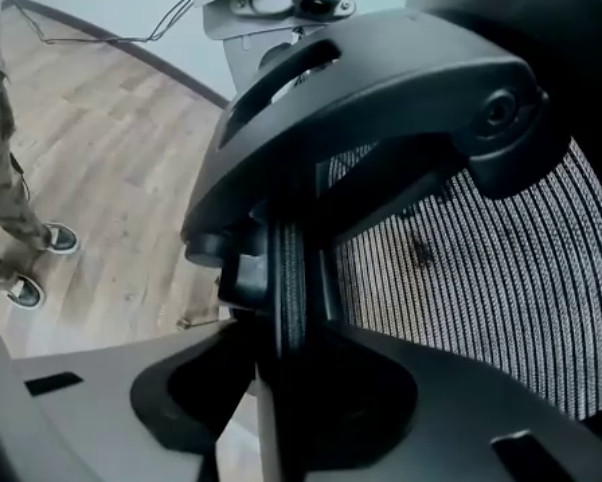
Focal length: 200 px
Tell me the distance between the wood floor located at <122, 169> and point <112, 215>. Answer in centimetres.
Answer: ~25.2 cm
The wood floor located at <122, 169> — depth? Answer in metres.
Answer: ~0.723 m
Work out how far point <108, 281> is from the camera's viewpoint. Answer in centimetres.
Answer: ~59.5 cm
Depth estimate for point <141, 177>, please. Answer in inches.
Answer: ~31.2 in
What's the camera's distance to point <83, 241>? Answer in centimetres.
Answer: ~54.8 cm
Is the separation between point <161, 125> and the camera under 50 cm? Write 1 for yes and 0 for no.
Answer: 0
